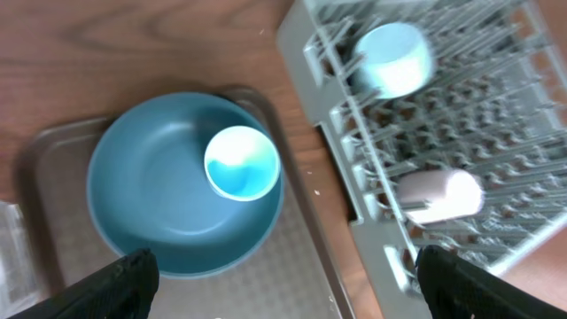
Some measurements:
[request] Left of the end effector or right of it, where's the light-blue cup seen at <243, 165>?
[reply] left
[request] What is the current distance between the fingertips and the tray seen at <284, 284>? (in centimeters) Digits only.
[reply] 29.9
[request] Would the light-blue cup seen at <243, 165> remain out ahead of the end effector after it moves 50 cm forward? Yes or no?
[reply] No
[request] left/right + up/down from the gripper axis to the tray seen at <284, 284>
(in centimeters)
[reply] 0.1 left, then 23.2 down
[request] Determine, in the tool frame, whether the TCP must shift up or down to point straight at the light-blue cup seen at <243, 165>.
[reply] down
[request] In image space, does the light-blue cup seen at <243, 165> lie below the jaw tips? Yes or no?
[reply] No
